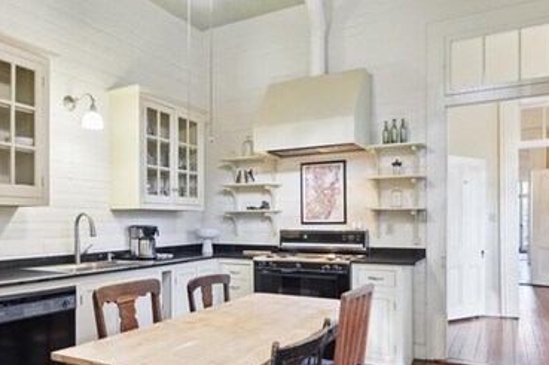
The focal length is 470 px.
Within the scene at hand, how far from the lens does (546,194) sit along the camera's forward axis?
8407 millimetres

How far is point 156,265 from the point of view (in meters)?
3.83

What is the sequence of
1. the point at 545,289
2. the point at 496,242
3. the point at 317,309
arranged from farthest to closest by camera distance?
the point at 545,289 → the point at 496,242 → the point at 317,309

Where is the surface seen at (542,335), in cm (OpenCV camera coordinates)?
(286, 165, 505)

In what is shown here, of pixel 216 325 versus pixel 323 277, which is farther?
pixel 323 277

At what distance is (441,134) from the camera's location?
175 inches

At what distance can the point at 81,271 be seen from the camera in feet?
10.4

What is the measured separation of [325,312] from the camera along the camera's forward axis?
260 cm

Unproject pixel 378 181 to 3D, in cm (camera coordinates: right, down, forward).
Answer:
(101, 0, 467)

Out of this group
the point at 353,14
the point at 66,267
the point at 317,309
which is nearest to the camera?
the point at 317,309

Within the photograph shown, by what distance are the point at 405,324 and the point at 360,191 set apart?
140 cm

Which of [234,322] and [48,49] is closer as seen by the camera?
[234,322]

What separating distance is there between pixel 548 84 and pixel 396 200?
1548mm

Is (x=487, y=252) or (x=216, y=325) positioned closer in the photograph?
(x=216, y=325)

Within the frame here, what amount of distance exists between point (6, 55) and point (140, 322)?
2.21 metres

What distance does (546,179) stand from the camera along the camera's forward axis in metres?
8.46

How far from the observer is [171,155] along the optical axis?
4560 mm

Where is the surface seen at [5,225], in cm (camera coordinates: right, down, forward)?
(-195, 31, 324)

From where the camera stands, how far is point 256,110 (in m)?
5.33

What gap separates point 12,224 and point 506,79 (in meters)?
4.24

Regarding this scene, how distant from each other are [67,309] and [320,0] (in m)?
3.65

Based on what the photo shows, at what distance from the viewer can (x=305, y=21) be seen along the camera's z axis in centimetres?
517

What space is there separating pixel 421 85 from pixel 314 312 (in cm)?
280
